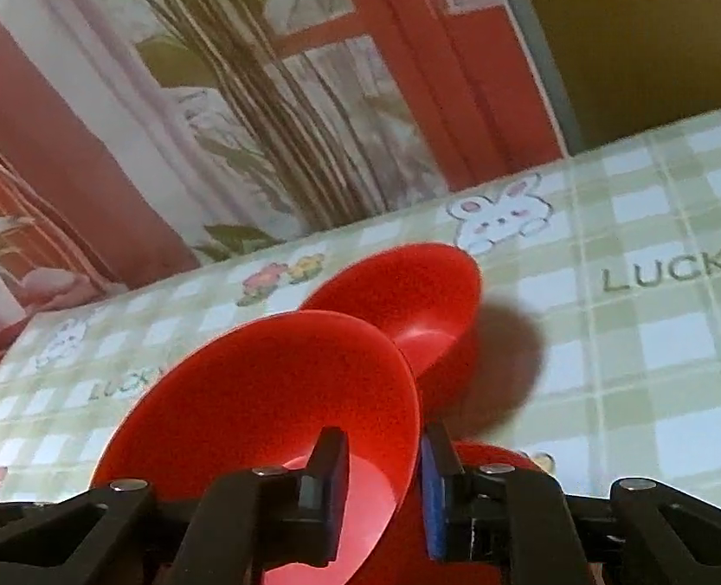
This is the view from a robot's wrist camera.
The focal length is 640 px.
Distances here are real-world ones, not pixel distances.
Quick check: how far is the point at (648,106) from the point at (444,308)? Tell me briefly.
Roughly 30.1 cm in a straight line.
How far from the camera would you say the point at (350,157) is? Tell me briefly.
About 56.8 cm.
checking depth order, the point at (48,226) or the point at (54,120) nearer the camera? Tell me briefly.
the point at (54,120)
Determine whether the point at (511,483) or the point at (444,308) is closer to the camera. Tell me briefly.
The point at (511,483), it seems.
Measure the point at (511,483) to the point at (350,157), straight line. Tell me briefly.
49.8 cm
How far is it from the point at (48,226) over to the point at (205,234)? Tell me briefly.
That's roughly 19.0 cm.
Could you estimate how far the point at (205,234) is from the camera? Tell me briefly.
I'd estimate 66.1 cm.
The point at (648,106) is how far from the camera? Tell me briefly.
50.9 cm or so.
